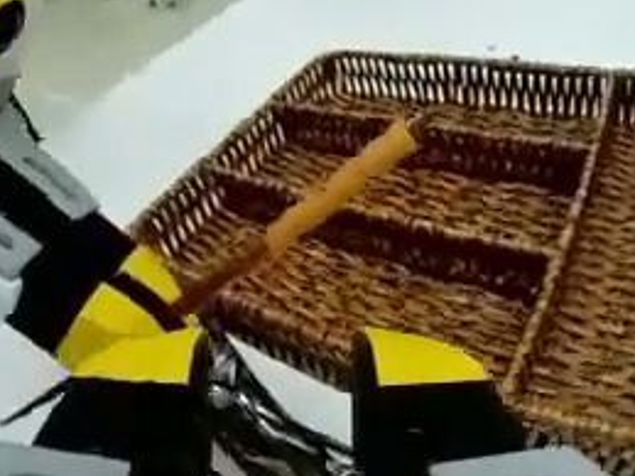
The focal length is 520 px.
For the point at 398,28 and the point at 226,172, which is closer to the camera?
the point at 226,172

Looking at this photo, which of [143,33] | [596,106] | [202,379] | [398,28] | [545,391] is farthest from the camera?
[143,33]

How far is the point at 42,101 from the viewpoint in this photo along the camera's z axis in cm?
276.1

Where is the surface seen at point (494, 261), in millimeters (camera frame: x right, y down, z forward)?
(93, 16, 266)

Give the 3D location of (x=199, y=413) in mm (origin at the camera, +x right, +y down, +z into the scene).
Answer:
(-20, 33, 90)

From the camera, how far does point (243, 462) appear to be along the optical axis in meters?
0.255

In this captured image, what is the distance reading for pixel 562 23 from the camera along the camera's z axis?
0.471 metres

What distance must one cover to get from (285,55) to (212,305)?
37.7 centimetres

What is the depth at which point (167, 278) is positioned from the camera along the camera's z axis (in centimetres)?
19.6

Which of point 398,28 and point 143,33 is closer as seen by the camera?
point 398,28

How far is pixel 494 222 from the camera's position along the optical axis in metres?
0.318

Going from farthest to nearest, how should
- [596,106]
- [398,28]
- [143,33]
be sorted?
1. [143,33]
2. [398,28]
3. [596,106]

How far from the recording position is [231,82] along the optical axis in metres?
0.566

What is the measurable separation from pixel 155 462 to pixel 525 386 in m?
0.201

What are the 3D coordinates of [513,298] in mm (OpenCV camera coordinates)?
(108, 38, 274)

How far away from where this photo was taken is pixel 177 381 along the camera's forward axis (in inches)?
3.73

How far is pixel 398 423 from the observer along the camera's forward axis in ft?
0.271

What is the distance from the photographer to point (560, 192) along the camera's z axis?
1.020 ft

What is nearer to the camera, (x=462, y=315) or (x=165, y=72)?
(x=462, y=315)

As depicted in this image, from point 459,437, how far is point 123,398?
57 mm

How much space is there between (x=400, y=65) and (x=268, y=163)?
0.138 metres

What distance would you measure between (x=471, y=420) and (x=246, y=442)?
0.682 feet

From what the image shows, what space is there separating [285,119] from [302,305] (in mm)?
170
